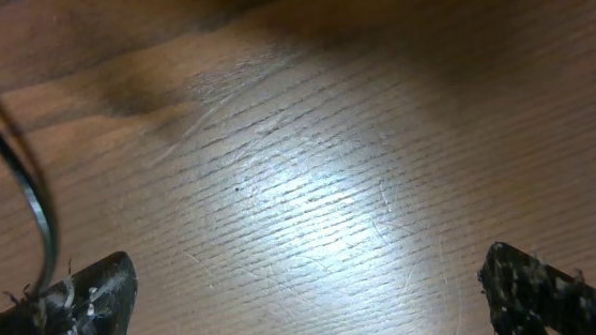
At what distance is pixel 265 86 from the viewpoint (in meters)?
0.122

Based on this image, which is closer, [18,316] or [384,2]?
[18,316]

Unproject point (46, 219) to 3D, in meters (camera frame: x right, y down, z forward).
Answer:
(-0.104, 0.022, 0.143)

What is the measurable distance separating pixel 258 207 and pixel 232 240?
0.067 feet

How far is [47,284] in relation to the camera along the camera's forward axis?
0.158 meters

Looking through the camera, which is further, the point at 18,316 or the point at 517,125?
the point at 517,125

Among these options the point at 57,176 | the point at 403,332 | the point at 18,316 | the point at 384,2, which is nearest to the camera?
the point at 18,316

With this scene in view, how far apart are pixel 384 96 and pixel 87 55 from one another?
10.3 centimetres

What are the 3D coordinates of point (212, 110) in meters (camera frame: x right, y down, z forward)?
(-0.031, -0.020, 0.125)

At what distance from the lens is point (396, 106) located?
126 mm

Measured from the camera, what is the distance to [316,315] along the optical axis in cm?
17.0

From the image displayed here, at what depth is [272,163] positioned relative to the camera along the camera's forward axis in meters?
0.134

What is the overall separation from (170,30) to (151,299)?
12.1 cm

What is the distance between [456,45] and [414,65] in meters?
0.015

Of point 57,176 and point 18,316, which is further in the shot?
point 57,176

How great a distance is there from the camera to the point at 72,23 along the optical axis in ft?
0.365

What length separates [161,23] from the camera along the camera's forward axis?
11.2cm

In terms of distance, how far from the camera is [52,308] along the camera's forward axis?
6.7cm

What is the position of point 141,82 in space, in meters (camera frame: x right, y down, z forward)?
(-0.054, -0.029, 0.120)

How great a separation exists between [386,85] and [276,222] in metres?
0.070

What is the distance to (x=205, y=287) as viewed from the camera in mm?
161

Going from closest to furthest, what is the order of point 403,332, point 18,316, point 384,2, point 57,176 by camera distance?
1. point 18,316
2. point 384,2
3. point 57,176
4. point 403,332

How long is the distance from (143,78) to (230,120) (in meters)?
0.033
